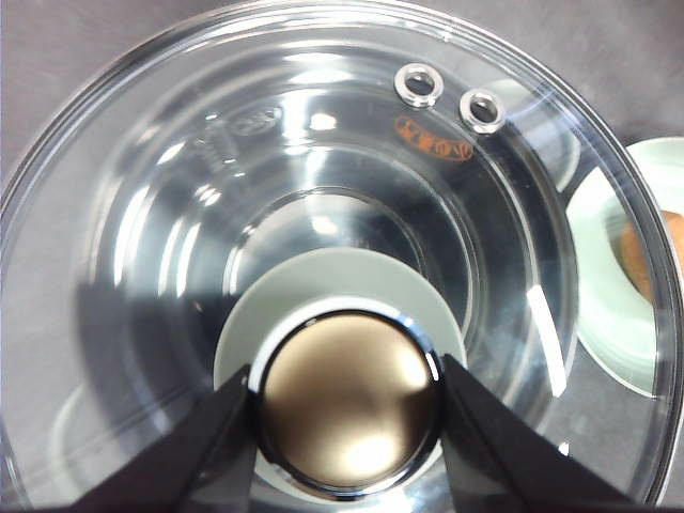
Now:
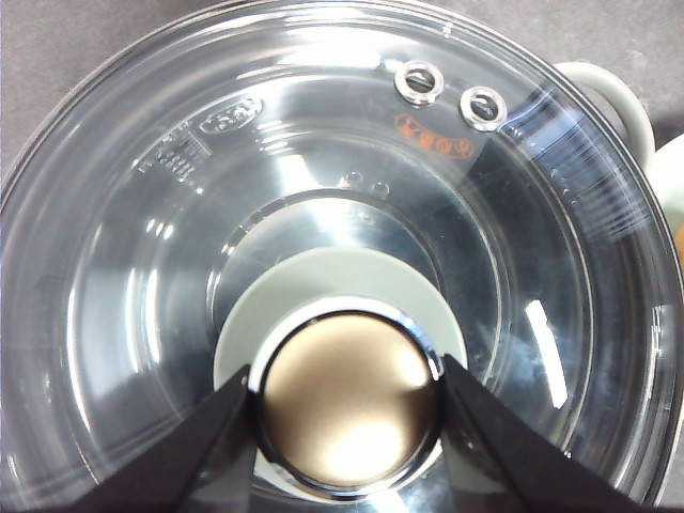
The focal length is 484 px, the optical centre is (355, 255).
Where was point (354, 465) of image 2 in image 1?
moved
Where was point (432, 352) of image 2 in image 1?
moved
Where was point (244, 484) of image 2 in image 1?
on the gripper
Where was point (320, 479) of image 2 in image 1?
moved
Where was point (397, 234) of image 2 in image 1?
[386, 225]
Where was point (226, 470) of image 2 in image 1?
on the gripper
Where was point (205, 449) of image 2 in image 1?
on the gripper
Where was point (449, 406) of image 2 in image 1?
on the gripper
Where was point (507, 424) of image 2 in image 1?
on the gripper
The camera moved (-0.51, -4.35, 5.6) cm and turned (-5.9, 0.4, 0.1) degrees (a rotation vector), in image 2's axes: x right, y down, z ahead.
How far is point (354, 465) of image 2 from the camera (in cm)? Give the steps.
Match in image 1: it moved, so can't triangulate
Estimated depth ≈ 11.0 cm
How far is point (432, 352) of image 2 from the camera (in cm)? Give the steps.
Match in image 1: it moved, so can't triangulate
Estimated depth ≈ 11.0 cm
